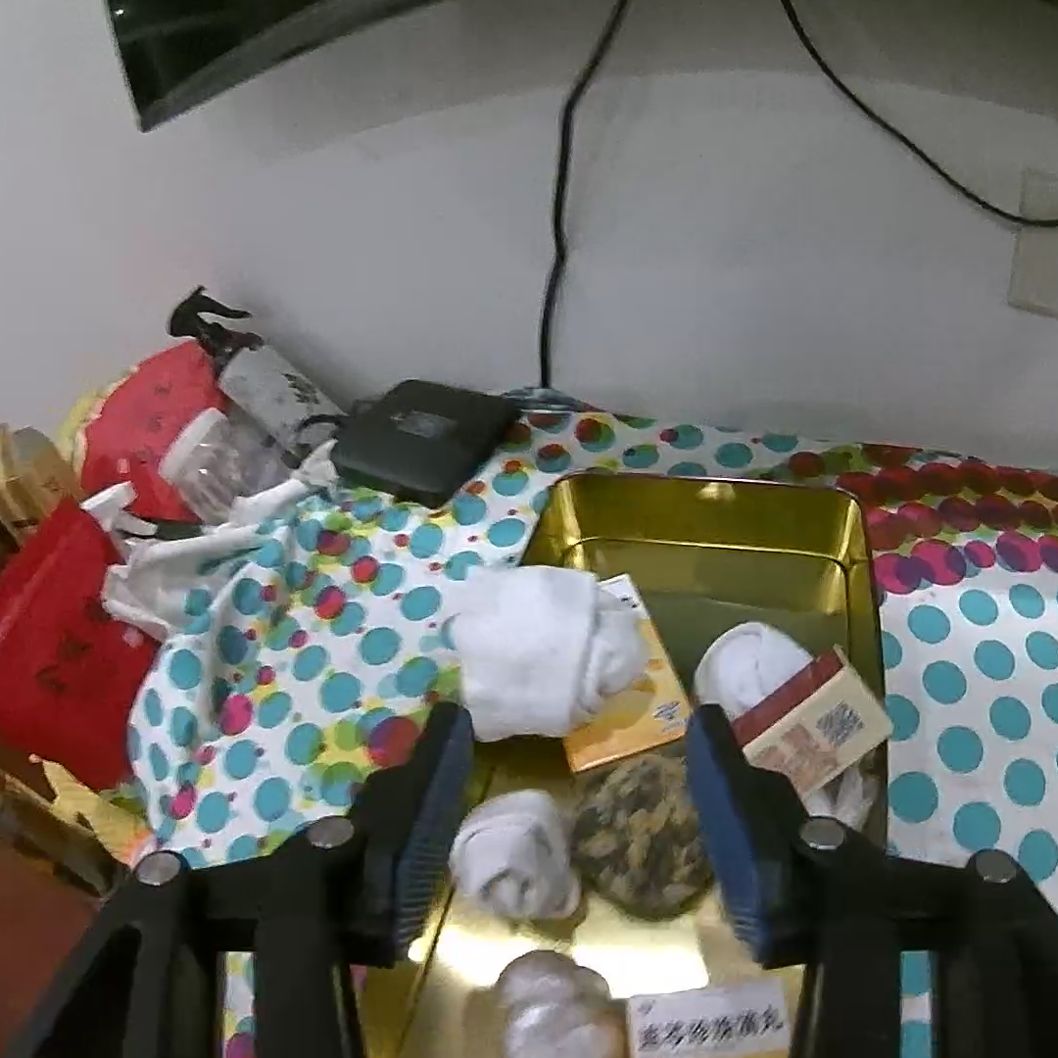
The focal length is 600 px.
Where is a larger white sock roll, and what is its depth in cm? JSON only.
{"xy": [537, 652], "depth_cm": 20.2}
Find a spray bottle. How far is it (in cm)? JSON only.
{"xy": [263, 368], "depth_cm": 42.6}
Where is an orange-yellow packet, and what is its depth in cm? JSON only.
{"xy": [634, 713], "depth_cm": 22.9}
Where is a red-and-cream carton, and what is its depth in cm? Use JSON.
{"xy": [821, 722], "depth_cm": 17.3}
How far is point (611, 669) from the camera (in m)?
0.202
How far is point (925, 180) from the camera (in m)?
0.241
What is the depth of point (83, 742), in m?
0.302
